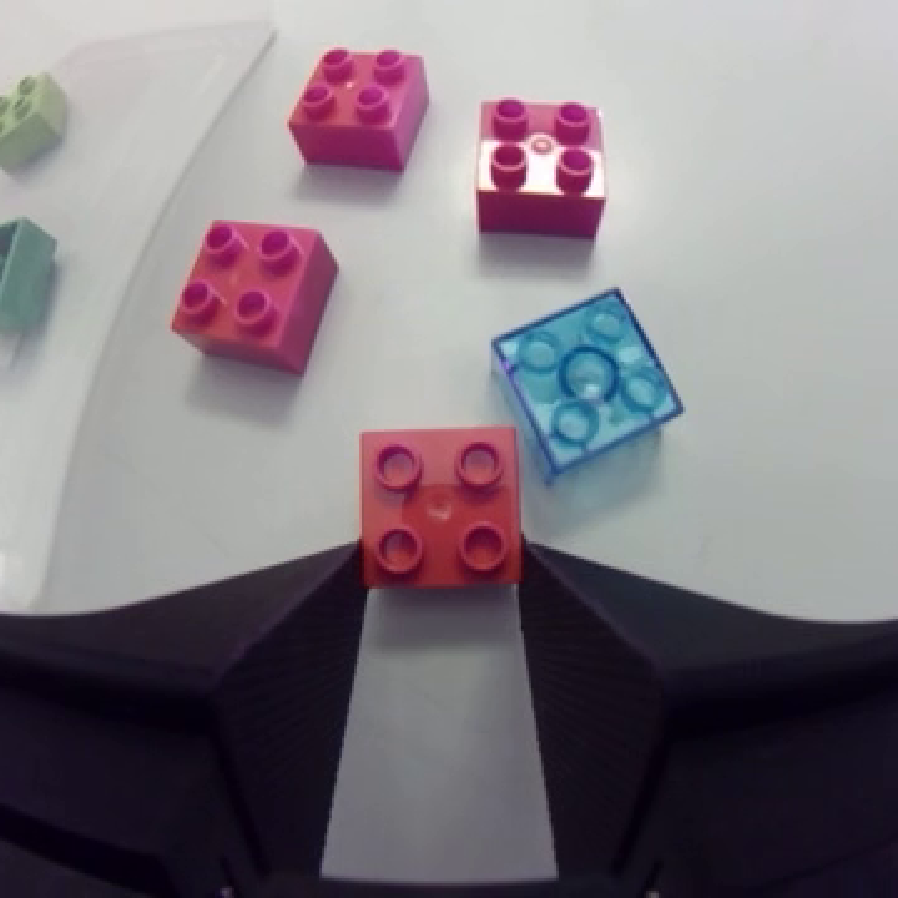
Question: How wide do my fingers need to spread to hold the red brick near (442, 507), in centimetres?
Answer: 3.0 centimetres

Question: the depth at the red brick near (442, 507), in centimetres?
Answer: 10.6 centimetres

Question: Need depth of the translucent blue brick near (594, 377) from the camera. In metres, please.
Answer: 0.115 metres

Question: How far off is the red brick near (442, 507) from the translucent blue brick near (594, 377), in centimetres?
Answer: 4.1 centimetres

